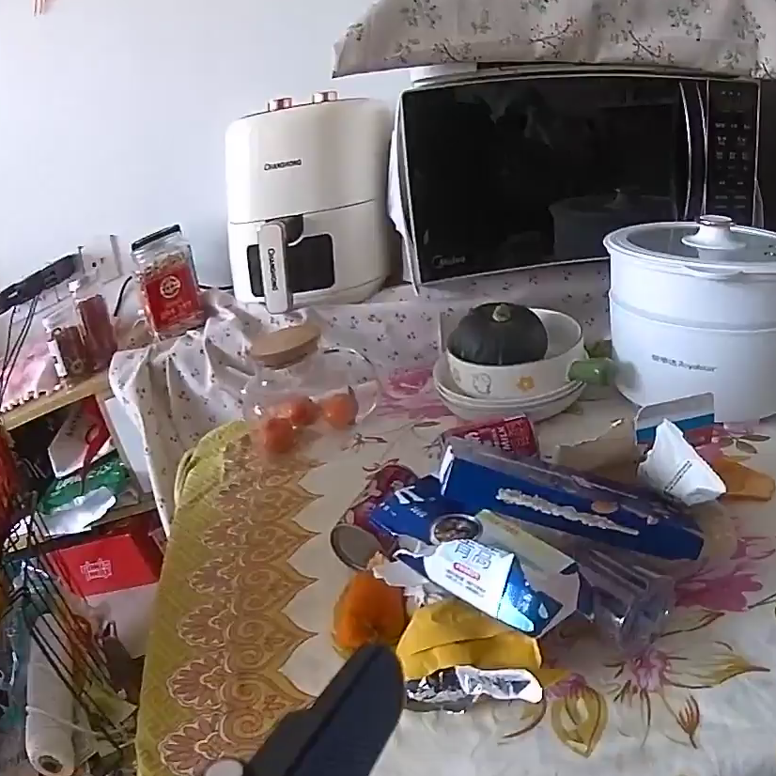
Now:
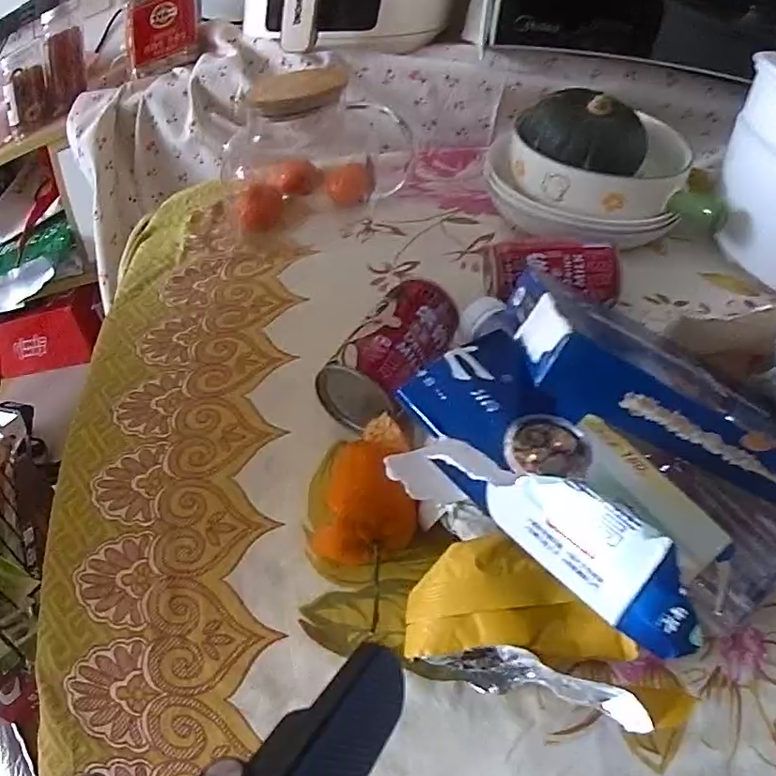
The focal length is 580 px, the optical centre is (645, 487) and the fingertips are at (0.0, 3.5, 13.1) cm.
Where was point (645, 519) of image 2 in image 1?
[505, 551]
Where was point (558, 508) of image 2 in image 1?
[457, 556]
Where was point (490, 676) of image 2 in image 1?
[457, 702]
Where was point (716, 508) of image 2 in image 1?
[585, 557]
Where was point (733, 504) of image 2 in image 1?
[608, 558]
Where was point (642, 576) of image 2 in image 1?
[502, 580]
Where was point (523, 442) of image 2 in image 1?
[441, 529]
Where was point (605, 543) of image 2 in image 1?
[482, 567]
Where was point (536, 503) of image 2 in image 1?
[447, 557]
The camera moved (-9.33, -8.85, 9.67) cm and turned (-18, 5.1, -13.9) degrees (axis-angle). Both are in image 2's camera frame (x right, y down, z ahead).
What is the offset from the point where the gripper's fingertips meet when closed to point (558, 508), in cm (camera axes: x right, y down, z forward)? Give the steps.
In image 1: (457, 556)
Lens distortion: small
Corrected for the turn = (457, 556) rotated by (18, -5.1, 13.9) degrees = (404, 316)
Shift in y = 316 - 508 = -192 px
Pixels from centre = 316 - 487 = -171 px
Depth = (focal length * move down - pixels from centre * move ahead) / shift = (580 * (-8.85) - (-171) * 9.67) / (-192) = (-5133 - (-1653.57)) / (-192) = -3479.43 / (-192) = 18.1 cm
Right of the camera = (x - centre x) * depth / focal length = (558 - 645) * 18.1 / 580 = -2.7 cm
Down from the camera = (y - centre y) * depth / focal length = (508 - 487) * 18.1 / 580 = 0.7 cm
From the fingertips = (right, down, depth) - fingertips = (-2.7, 0.7, 18.1) - (0.0, 3.5, 13.1) = (-2.7, -2.8, 5.0) cm
Between the fingers? no
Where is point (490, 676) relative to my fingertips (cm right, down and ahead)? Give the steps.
In image 1: (457, 702)
Lens distortion: significant, but it mostly cancels in the depth
Corrected for the turn = (457, 702) rotated by (18, -5.1, 13.9) degrees = (385, 461)
Shift in y = 461 - 676 = -215 px
Pixels from centre = 461 - 487 = -26 px
Depth = (focal length * move down - pixels from centre * move ahead) / shift = (580 * (-8.85) - (-26) * 9.67) / (-215) = (-5133 - (-251.42)) / (-215) = -4881.58 / (-215) = 22.7 cm
Right of the camera ≈ -6.4 cm
Down from the camera ≈ 7.9 cm
From the fingertips = (right, down, depth) - fingertips = (-6.4, 7.9, 22.7) - (0.0, 3.5, 13.1) = (-6.4, 4.4, 9.6) cm
Between the fingers? no
